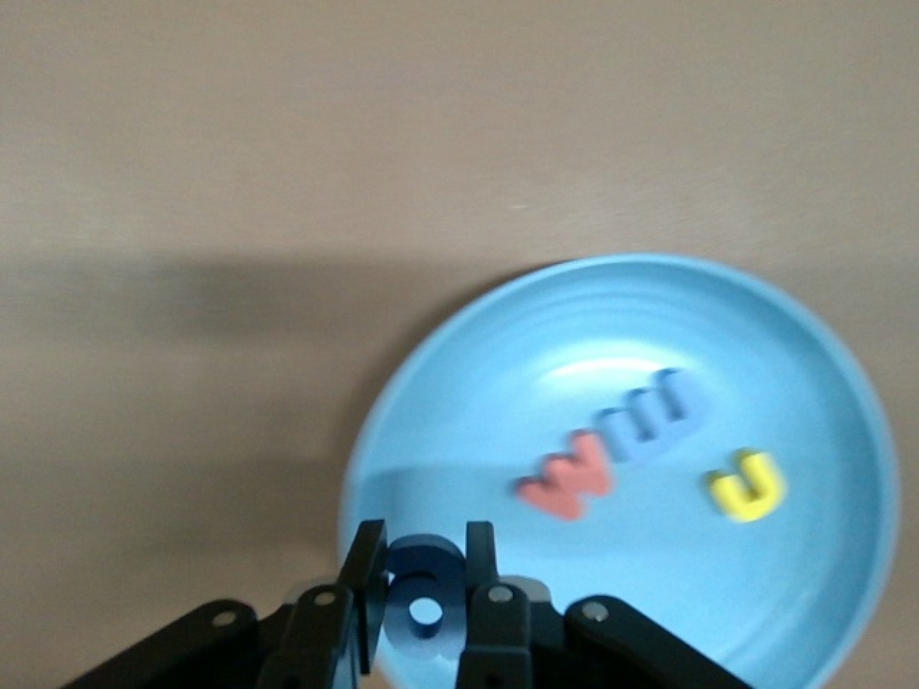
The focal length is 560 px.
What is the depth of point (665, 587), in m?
0.22
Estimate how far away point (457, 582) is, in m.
0.14
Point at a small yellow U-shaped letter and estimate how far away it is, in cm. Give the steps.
Position in the image: (751, 498)
Edges: (721, 508), (775, 465)
Apparent size = sqrt((775 - 721)^2 + (508 - 465)^2) = 69 px
True size ≈ 2.6 cm
Depth = focal length * true size / apparent size = 560 * 2.6 / 69 = 21.1 cm
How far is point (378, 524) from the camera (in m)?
0.16
